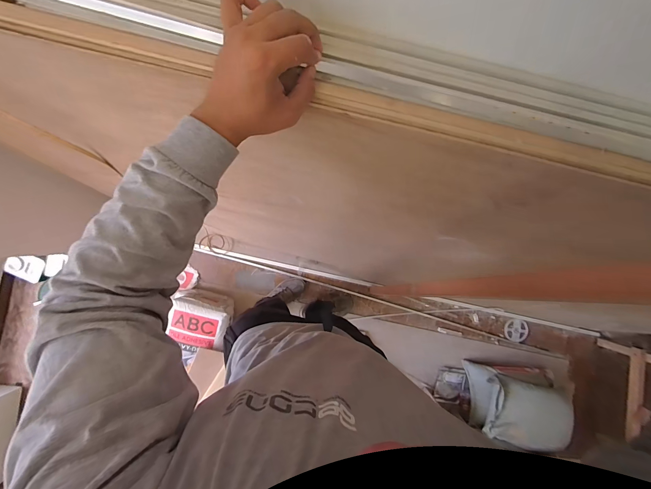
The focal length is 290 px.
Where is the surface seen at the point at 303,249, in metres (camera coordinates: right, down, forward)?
(-0.113, 0.024, 1.494)

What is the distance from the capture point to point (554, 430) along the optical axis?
4.249 feet

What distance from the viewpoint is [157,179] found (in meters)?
0.294

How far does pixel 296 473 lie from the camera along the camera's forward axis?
21.9 cm

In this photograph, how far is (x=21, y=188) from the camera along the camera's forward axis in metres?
1.460

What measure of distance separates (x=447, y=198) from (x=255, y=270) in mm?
1167

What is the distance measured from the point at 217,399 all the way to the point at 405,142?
37.3 centimetres

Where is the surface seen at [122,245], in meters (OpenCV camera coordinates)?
(-0.191, 0.001, 0.277)

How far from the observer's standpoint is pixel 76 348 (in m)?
0.249

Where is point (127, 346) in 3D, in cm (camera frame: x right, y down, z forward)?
(-17.5, 9.0, 26.0)

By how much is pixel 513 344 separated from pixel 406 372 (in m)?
0.581

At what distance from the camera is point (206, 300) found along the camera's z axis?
134.9cm

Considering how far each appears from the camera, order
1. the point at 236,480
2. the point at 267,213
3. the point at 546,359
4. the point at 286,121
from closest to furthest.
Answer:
the point at 236,480, the point at 286,121, the point at 267,213, the point at 546,359

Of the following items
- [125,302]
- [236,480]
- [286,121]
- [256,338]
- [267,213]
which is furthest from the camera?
[267,213]

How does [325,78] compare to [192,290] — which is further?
[192,290]

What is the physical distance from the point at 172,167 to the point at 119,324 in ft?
0.509

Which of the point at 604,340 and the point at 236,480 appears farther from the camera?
the point at 604,340

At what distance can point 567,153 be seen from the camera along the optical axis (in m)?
0.353

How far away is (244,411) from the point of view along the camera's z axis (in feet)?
0.902

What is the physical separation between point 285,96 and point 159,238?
0.645 feet

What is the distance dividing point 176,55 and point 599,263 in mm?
741

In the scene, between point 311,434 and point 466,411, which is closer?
point 311,434

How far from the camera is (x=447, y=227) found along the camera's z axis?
0.675m
